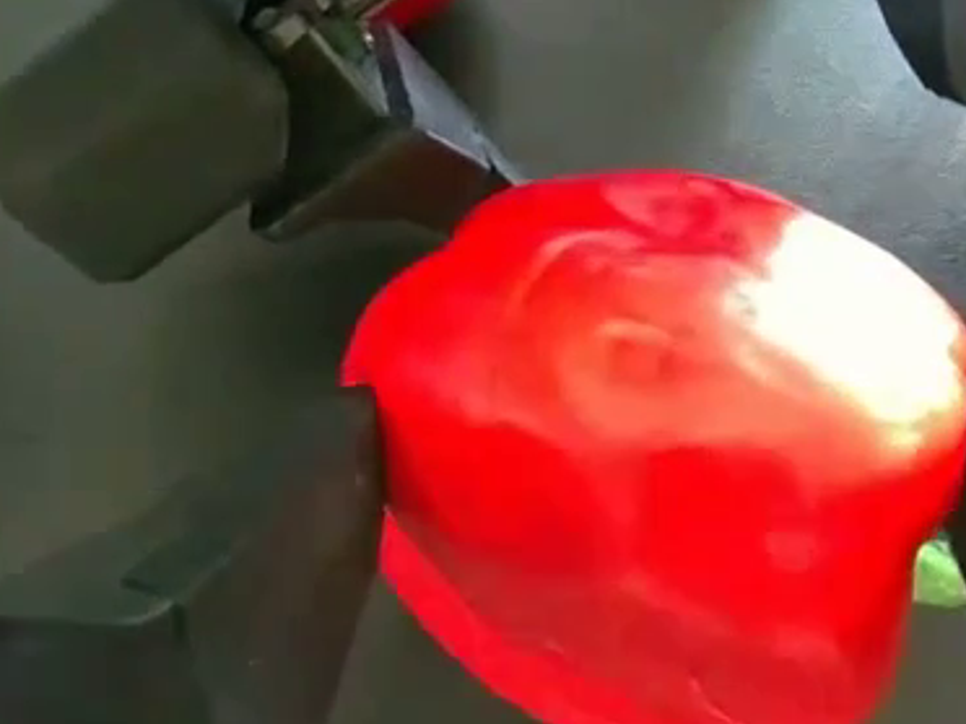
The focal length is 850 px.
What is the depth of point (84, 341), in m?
0.130
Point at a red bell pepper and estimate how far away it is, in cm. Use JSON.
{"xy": [658, 450], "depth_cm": 8.3}
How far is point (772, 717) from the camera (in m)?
0.086
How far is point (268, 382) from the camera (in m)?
0.132
